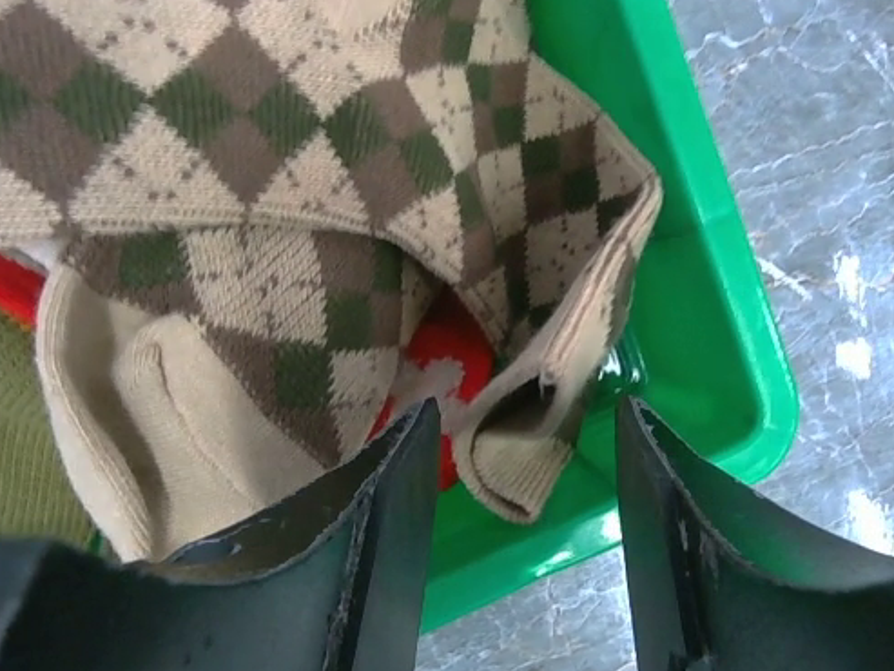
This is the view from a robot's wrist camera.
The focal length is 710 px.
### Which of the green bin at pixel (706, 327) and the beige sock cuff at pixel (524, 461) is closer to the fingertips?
beige sock cuff

